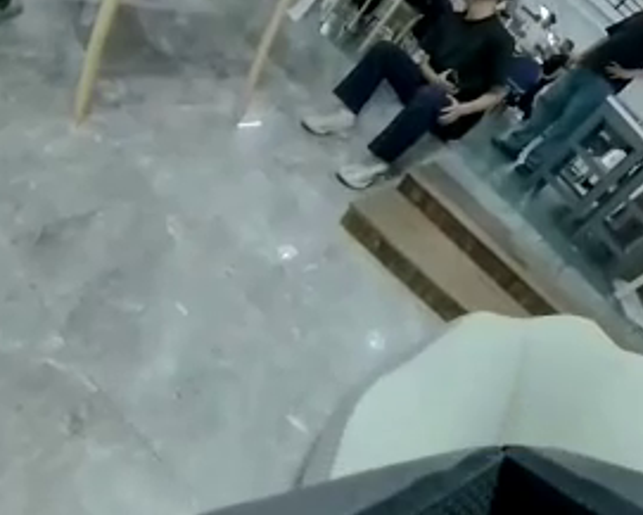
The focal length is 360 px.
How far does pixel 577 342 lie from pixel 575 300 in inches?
34.75

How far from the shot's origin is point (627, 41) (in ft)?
4.305

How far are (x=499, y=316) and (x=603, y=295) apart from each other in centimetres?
112.9

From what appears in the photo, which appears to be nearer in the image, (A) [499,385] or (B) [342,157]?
(A) [499,385]

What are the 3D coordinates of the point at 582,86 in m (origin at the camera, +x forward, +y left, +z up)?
(1.517, -1.324, 1.007)

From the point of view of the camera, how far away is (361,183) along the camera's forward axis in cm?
132.4

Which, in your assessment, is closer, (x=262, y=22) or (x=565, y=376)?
(x=565, y=376)

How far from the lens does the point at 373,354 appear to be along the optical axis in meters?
0.849

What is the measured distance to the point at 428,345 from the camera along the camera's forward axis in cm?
52.8

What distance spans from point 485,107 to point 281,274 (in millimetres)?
990

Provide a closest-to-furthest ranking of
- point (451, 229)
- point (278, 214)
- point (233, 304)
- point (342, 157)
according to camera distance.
1. point (233, 304)
2. point (278, 214)
3. point (451, 229)
4. point (342, 157)

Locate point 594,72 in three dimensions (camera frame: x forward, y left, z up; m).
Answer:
(1.466, -1.374, 1.093)

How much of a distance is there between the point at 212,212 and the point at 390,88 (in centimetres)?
89.6

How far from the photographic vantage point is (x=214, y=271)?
83.2 cm

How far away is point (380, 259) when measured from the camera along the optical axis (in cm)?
109.7

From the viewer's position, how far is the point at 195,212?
36.13 inches

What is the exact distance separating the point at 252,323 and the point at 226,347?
0.081 metres

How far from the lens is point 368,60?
1.316m

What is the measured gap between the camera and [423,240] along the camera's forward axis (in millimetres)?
1140

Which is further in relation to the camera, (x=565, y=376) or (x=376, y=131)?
(x=376, y=131)

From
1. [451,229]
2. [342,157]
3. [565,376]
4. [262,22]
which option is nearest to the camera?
[565,376]

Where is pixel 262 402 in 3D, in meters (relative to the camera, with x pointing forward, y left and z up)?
(0.674, 0.119, -0.257)

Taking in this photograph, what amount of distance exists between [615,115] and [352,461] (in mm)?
1749
